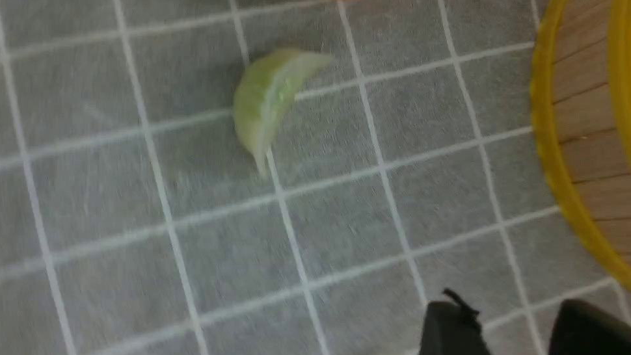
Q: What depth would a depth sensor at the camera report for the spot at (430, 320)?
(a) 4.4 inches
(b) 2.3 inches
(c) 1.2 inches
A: (a) 4.4 inches
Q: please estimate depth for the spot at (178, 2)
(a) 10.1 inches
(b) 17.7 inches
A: (a) 10.1 inches
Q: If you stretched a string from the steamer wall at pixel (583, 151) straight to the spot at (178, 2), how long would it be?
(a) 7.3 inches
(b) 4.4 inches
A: (a) 7.3 inches
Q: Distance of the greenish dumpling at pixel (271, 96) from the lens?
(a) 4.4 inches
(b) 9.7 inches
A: (b) 9.7 inches
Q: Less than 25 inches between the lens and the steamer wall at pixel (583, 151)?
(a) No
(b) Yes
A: (b) Yes
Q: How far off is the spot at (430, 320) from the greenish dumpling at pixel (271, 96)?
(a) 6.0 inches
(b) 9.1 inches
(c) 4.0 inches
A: (a) 6.0 inches
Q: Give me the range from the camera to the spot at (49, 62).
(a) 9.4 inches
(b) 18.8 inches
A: (a) 9.4 inches
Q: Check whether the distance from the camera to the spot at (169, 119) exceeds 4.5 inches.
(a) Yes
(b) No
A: (a) Yes
